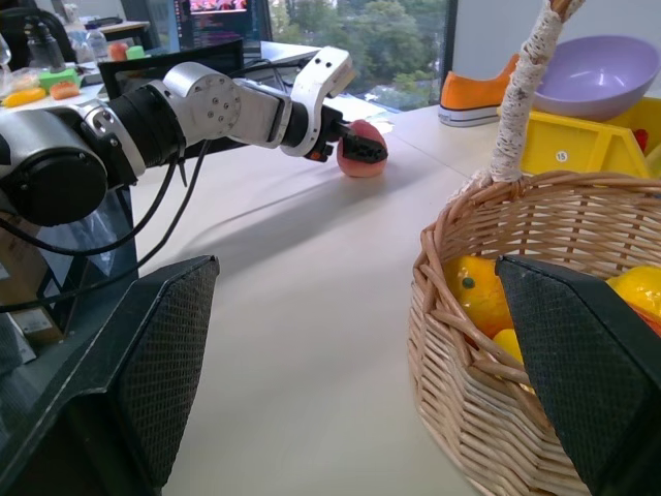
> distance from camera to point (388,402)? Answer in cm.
approximately 25.2 cm
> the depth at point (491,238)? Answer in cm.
approximately 27.3 cm
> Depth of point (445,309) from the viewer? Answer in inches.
approximately 7.0 in
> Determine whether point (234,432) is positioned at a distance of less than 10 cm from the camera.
no
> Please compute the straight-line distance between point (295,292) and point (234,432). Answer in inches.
approximately 5.1 in
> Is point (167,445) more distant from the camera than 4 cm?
yes
